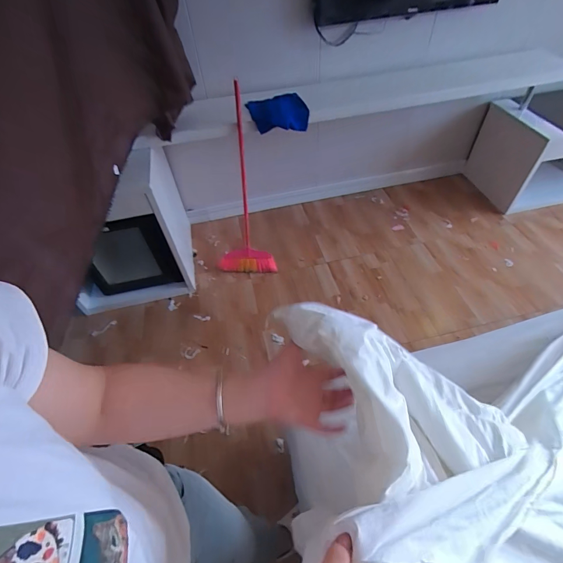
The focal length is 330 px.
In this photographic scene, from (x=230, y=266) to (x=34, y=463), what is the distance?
5.301 feet

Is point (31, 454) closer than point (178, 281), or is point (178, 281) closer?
point (31, 454)

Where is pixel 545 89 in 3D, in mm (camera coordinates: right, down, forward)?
(1417, -1033, 1755)

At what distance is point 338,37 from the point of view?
1398 mm

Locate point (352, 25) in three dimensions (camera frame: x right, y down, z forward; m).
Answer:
(0.297, -1.073, 1.370)

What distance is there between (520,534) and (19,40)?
5.526 feet

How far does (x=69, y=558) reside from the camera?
20.1cm

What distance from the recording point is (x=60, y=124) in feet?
2.310

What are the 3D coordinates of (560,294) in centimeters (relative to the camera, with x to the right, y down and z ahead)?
(136.6, 6.1, 160.1)

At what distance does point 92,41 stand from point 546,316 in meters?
1.602

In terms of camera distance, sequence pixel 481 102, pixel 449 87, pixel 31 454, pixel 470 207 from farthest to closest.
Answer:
pixel 470 207 → pixel 481 102 → pixel 449 87 → pixel 31 454

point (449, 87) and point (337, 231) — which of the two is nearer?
point (449, 87)

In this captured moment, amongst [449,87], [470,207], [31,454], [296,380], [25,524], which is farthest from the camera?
[470,207]

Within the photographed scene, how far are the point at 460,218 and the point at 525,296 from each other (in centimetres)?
58.2

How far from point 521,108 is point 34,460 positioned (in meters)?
2.421

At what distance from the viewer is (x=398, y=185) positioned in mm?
2178

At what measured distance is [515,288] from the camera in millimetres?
1624

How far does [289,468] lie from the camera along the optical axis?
119.2cm

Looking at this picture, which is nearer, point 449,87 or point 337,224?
point 449,87

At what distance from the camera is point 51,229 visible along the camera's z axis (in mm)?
864

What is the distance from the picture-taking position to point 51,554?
19.3 centimetres

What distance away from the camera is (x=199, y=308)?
5.575ft

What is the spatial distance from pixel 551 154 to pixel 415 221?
0.724 metres
